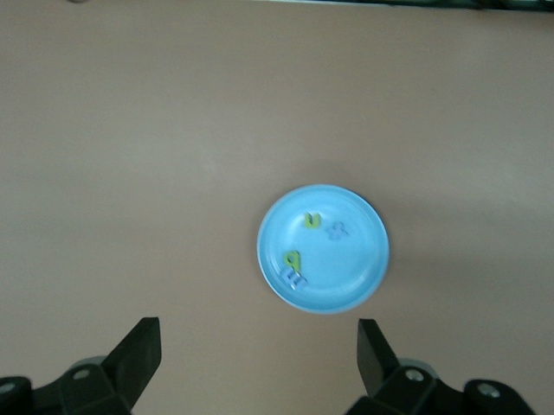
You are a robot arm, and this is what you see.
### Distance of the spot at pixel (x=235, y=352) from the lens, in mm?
575 mm.

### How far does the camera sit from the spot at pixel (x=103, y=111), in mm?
565 mm.

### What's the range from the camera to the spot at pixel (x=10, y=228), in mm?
603 mm.

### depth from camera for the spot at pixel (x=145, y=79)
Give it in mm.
553 mm.

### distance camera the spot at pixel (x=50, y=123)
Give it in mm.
577 mm.

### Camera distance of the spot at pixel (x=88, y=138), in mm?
572 mm.

